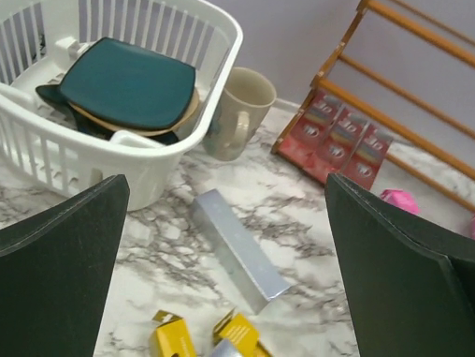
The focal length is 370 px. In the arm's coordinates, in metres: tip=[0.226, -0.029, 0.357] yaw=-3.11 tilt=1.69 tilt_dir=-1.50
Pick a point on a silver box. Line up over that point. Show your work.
Silver box: at (258, 279)
Where the gripper would land: below the picture
Gap right in the picture ~ 0.131 m
Gap up in the picture ~ 0.117 m
Picture right, in the arm's axes = (cos(yaw), sin(yaw)) = (cos(-3.11), sin(-3.11)) = (-1.000, -0.032)
Picture up, in the arm's axes = (-sin(yaw), cos(yaw)) = (0.032, -1.000)
Move = gap right * picture right + gap up * picture up = 0.131 * (-1.000, -0.032) + 0.117 * (0.032, -1.000) = (-0.127, -0.121) m
Target = tip + move = (0.226, -0.029) + (-0.127, -0.121) = (0.099, -0.150) m
Distance to move = sqrt((-0.127)**2 + (-0.121)**2) = 0.175 m
Lined up to begin with (within 0.02 m)? 0.175 >= 0.02, so no
